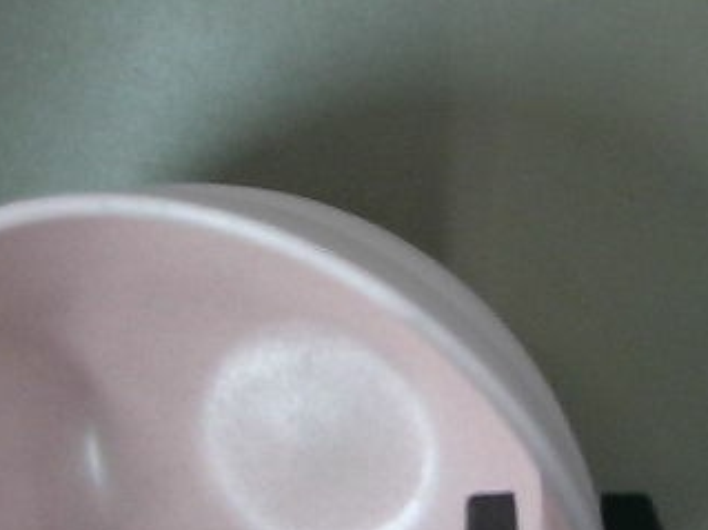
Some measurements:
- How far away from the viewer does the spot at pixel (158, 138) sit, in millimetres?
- 184mm
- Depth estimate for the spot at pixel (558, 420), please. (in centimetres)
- 14.3cm
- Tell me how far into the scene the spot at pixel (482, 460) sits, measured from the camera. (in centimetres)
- 17.5cm
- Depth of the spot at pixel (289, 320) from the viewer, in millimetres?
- 178mm
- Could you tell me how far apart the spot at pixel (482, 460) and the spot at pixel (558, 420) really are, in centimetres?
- 3.5cm
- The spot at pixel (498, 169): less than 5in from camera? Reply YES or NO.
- NO
